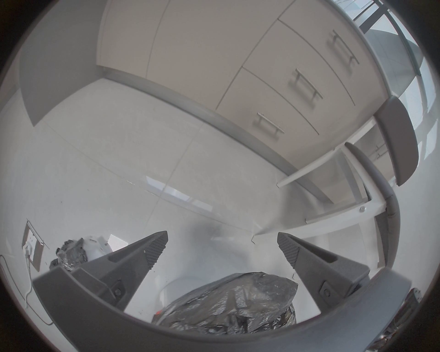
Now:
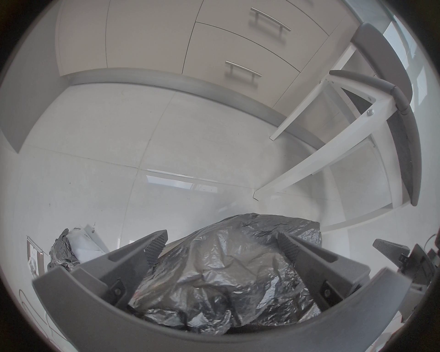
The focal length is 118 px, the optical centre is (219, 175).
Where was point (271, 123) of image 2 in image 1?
[281, 170]
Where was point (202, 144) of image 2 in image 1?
[219, 184]
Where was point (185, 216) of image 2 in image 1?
[193, 248]
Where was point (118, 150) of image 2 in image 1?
[143, 172]
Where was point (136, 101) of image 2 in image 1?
[167, 123]
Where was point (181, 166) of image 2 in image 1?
[197, 203]
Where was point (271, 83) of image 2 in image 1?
[291, 138]
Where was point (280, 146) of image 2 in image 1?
[284, 192]
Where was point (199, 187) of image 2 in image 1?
[209, 225]
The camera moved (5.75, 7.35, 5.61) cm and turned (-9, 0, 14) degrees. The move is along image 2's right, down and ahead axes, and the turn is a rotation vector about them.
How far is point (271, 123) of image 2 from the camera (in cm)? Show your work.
In image 1: (281, 170)
Lens distortion: too large to triangulate
Depth ≈ 67.0 cm
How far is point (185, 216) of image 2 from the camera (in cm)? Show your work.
In image 1: (193, 248)
Lens distortion: too large to triangulate
Depth ≈ 28.6 cm
